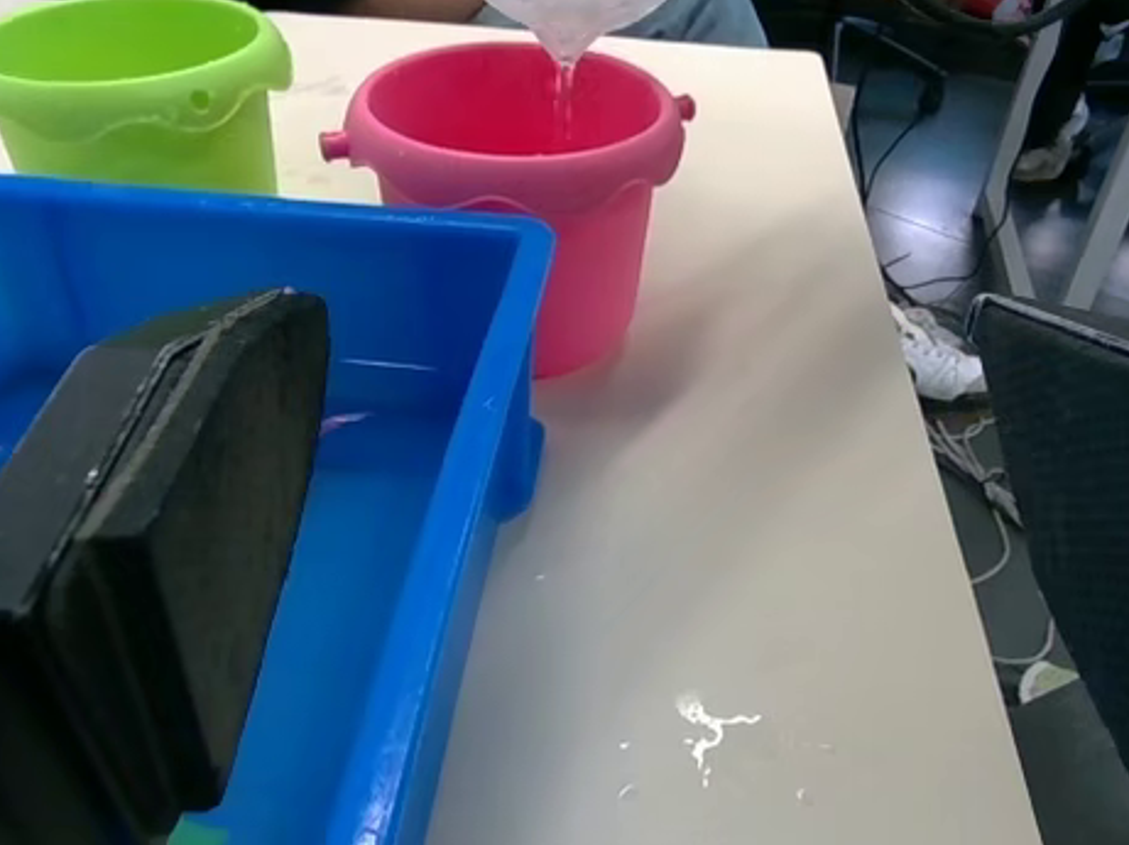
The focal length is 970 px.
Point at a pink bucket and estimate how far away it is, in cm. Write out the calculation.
Pixel: (456, 128)
Opposite edges: (434, 52), (640, 265)
Size in the image = sqrt((640 - 434)^2 + (265 - 52)^2) = 296 px
Physical size: about 11.1 cm
Depth = focal length * physical size / size in the image = 970 * 11.1 / 296 = 36.4 cm
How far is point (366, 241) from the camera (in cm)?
28.0
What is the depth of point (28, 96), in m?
0.315
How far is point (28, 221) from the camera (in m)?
0.287
